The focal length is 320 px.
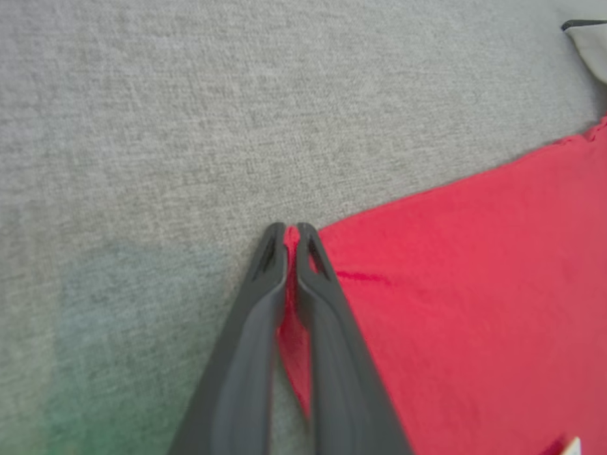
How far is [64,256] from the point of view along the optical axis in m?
0.07

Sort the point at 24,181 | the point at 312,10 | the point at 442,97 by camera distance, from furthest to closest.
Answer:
the point at 442,97 > the point at 312,10 > the point at 24,181

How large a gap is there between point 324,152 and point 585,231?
0.15 metres

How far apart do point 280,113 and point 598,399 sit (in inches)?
7.10

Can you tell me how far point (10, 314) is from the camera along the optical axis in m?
0.06

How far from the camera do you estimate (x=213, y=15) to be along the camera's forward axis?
0.335 feet

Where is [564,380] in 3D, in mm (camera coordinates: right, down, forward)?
(105, 62, 133)

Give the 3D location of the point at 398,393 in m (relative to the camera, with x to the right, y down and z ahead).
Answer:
(0.028, 0.050, 0.099)

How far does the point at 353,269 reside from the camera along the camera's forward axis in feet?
0.33

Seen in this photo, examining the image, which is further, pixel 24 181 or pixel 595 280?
pixel 595 280

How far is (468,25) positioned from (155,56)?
6.55 inches

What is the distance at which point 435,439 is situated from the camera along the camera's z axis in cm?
10.0

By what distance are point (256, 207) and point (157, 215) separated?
1.09 inches

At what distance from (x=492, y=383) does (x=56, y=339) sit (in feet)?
0.44

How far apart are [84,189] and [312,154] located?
2.66 inches

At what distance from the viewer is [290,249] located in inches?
3.60

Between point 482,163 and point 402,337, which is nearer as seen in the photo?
point 402,337

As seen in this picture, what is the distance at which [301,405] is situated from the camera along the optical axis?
88mm

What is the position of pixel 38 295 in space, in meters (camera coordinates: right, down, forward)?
(-0.060, 0.015, 0.067)

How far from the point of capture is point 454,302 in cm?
11.6

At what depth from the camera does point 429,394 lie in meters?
0.10

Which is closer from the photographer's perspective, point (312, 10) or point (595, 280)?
point (312, 10)

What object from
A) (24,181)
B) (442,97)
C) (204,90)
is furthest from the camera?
(442,97)
